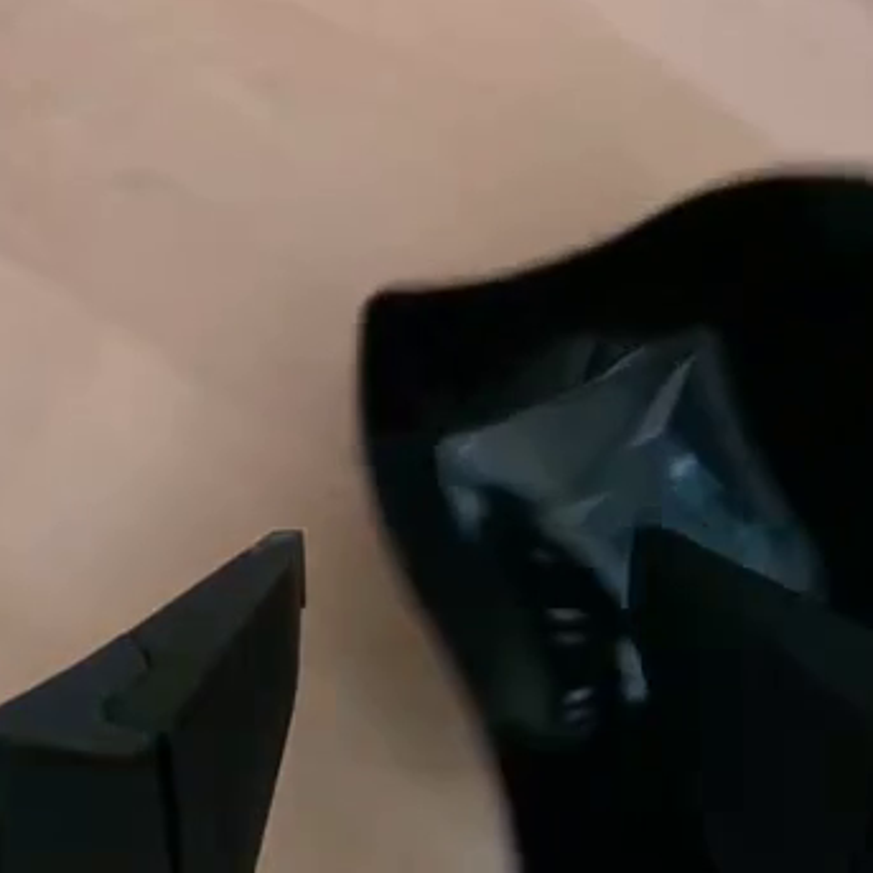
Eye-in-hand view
**Question:** relative position of the glossy black mini plate seen at column 757, row 390 wrt fingertips in gripper coords
**Answer:** 4.3 cm to the right, 1.9 cm up, 1.5 cm forward.

